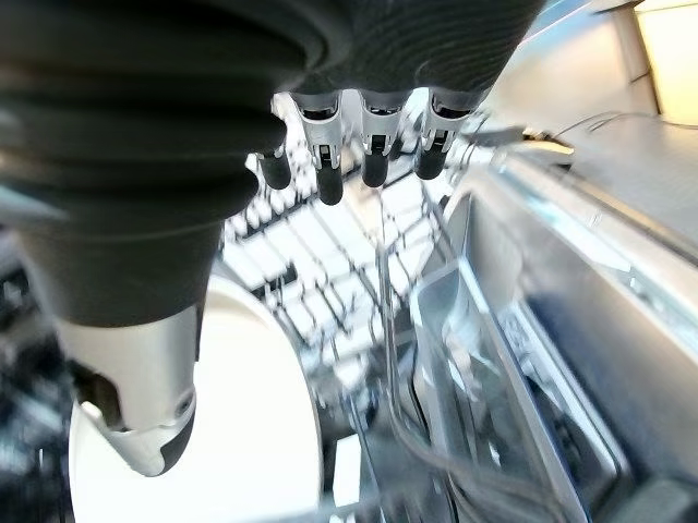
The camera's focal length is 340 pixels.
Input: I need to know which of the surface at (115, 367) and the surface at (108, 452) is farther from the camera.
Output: the surface at (108, 452)
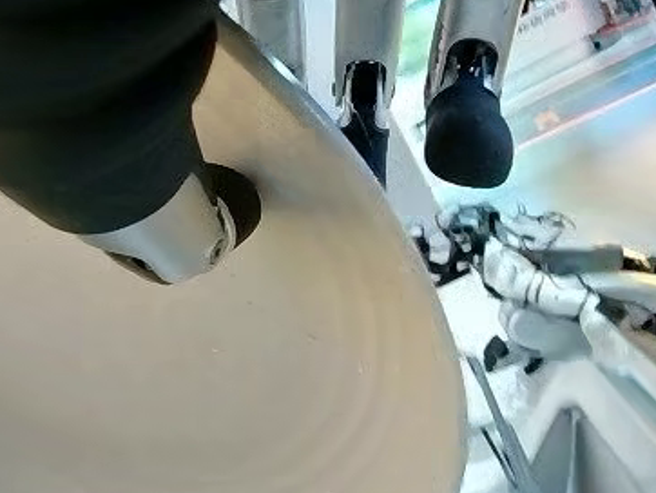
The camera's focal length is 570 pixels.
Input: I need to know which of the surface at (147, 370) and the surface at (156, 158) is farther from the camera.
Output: the surface at (147, 370)
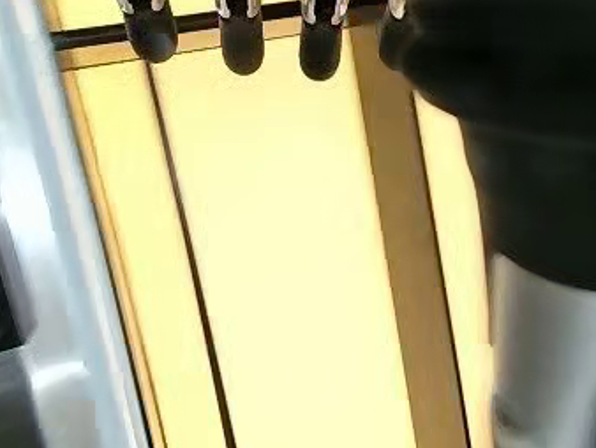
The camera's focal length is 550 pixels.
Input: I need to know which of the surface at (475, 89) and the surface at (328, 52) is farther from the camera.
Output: the surface at (328, 52)
